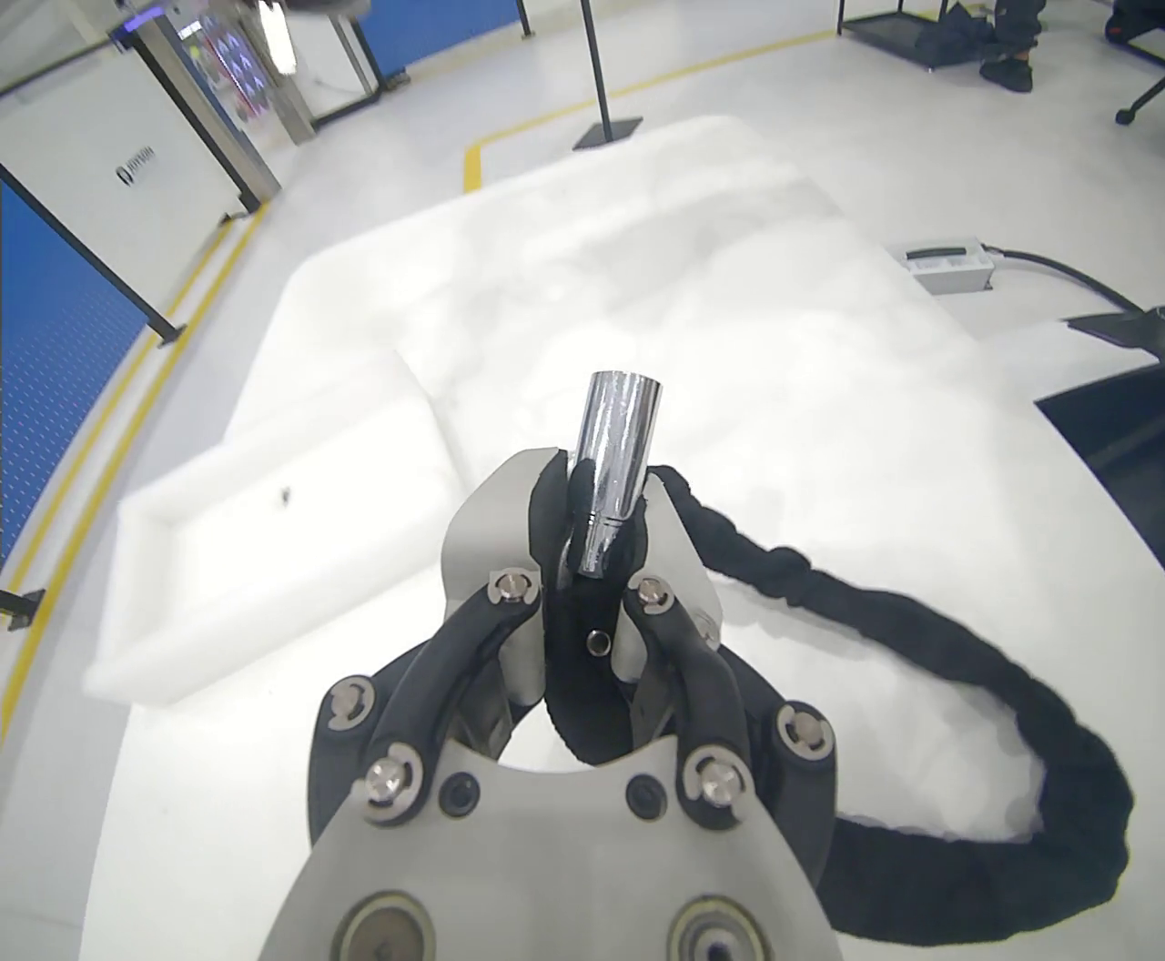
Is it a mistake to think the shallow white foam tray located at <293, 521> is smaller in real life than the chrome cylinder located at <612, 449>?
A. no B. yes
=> B
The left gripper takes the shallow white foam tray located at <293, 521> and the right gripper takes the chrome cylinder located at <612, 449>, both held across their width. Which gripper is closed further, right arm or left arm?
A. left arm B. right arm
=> B
